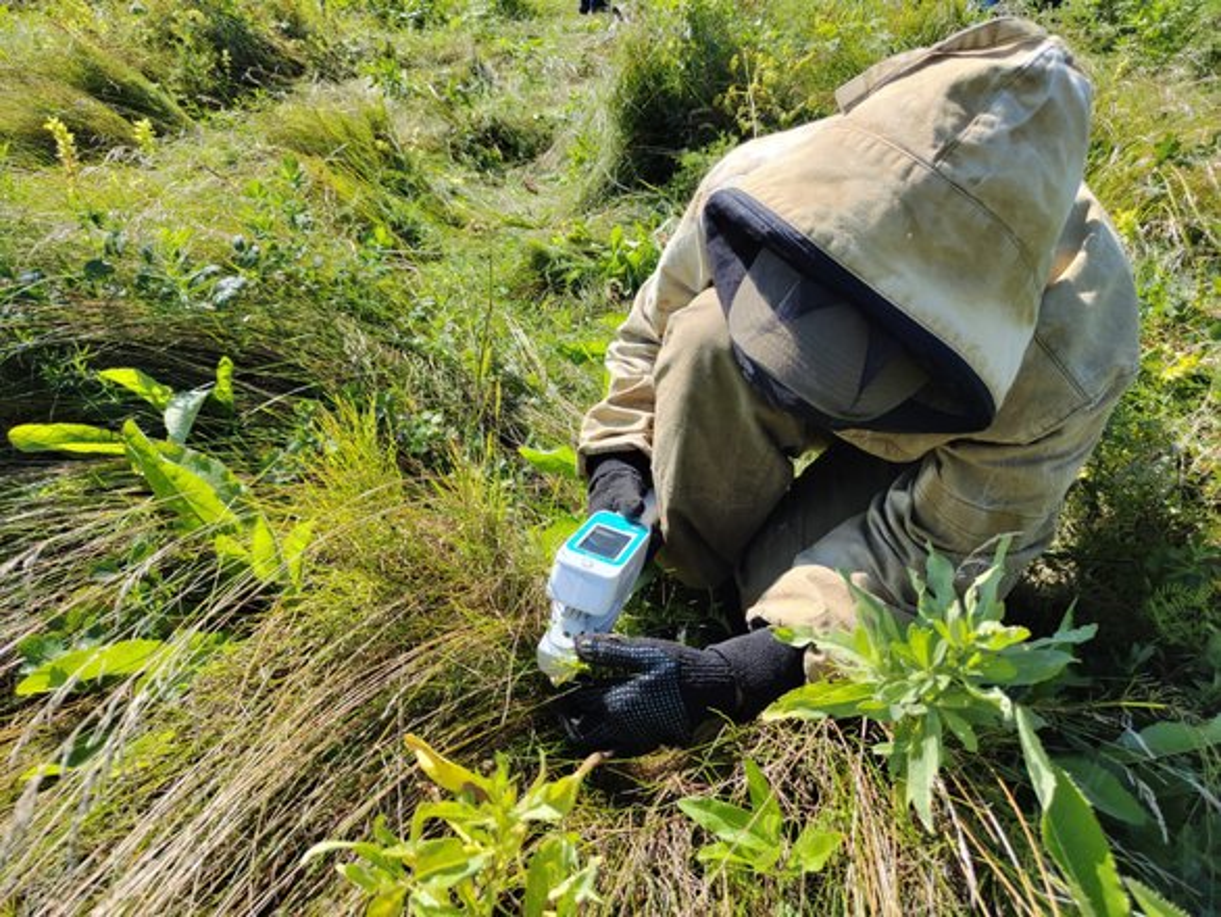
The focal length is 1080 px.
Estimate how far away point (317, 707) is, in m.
0.988
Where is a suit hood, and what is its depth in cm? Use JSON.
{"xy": [909, 232], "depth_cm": 85.6}
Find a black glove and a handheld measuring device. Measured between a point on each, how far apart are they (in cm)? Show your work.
Black glove: at (671, 688), depth ≈ 104.5 cm
Handheld measuring device: at (592, 582), depth ≈ 105.9 cm
Difference across the image ≈ 12.7 cm
Depth difference = 105.9 - 104.5 = 1.4 cm
Distance = sqrt(difference across the image^2 + depth difference^2) = sqrt(12.7^2 + 1.4^2) = 12.8 cm
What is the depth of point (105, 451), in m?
1.236
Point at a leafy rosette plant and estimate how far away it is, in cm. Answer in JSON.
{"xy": [930, 670], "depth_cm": 80.7}
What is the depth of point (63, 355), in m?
1.333
